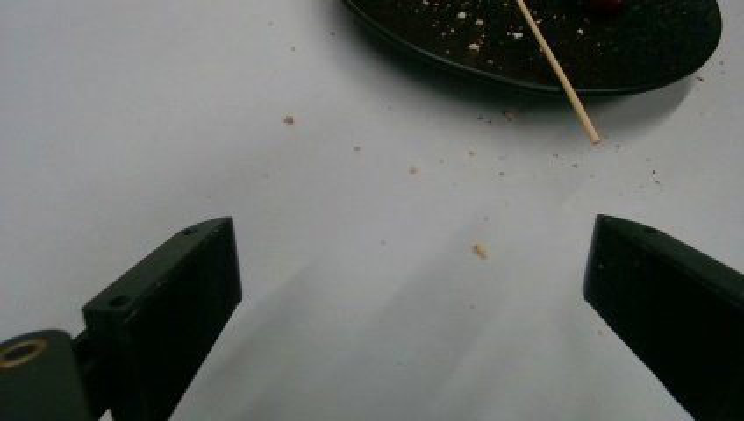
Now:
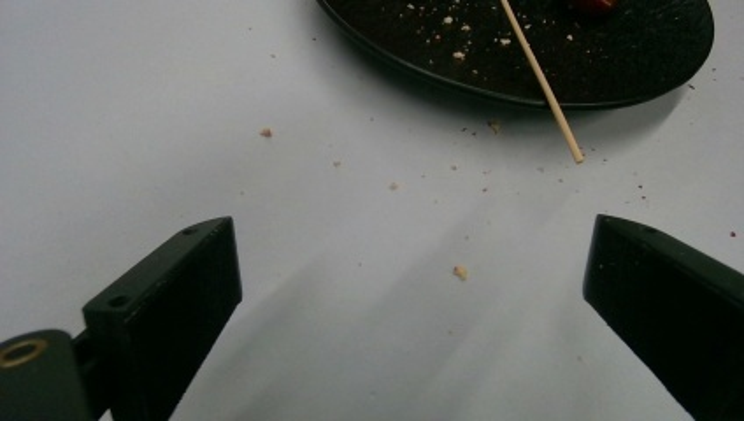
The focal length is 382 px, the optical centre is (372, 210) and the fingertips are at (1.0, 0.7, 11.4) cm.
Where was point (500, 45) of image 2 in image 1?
[512, 38]
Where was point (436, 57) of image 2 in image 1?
[451, 48]
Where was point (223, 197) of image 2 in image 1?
[247, 180]
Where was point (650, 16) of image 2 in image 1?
[658, 11]
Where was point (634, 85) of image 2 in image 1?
[645, 73]
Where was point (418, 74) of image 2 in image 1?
[435, 62]
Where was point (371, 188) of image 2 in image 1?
[391, 172]
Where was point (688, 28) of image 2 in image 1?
[696, 22]
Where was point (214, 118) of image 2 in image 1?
[238, 106]
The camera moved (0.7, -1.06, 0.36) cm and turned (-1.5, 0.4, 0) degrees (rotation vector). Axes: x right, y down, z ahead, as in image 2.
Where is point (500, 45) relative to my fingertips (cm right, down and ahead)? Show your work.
In image 1: (512, 38)
Lens distortion: small
Corrected for the turn = (512, 38) rotated by (1.5, -0.4, 0) degrees = (511, 26)
Disparity in y = 26 - 45 = -19 px
Pixels from centre = 26 - 210 = -184 px
Depth = (focal length · move down - pixels from centre · move ahead) / disparity = (382 · (-1.06) - (-184) · 0.36) / (-19) = (-404.92 - (-66.24)) / (-19) = -338.68 / (-19) = 17.8 cm
Right of the camera = (x - centre x) · depth / focal length = (500 - 372) · 17.8 / 382 = 6.0 cm
Down from the camera = (y - centre y) · depth / focal length = (45 - 210) · 17.8 / 382 = -7.7 cm
From the fingertips = (right, down, depth) - fingertips = (6.0, -7.7, 17.8) - (1.0, 0.7, 11.4) = (5.0, -8.4, 6.4) cm
Is that point where the fingertips would close? no
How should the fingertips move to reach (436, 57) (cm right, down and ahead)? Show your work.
In image 1: (451, 48)
Lens distortion: small
Corrected for the turn = (451, 48) rotated by (1.5, -0.4, 0) degrees = (449, 36)
Disparity in y = 36 - 57 = -21 px
Pixels from centre = 36 - 210 = -174 px
Depth = (focal length · move down - pixels from centre · move ahead) / disparity = (382 · (-1.06) - (-174) · 0.36) / (-21) = (-404.92 - (-62.64)) / (-21) = -342.28 / (-21) = 16.3 cm
Right of the camera = (x - centre x) · depth / focal length = (436 - 372) · 16.3 / 382 = 2.7 cm
Down from the camera = (y - centre y) · depth / focal length = (57 - 210) · 16.3 / 382 = -6.5 cm
From the fingertips = (right, down, depth) - fingertips = (2.7, -6.5, 16.3) - (1.0, 0.7, 11.4) = (1.7, -7.2, 4.9) cm
Is that point where the fingertips would close? no
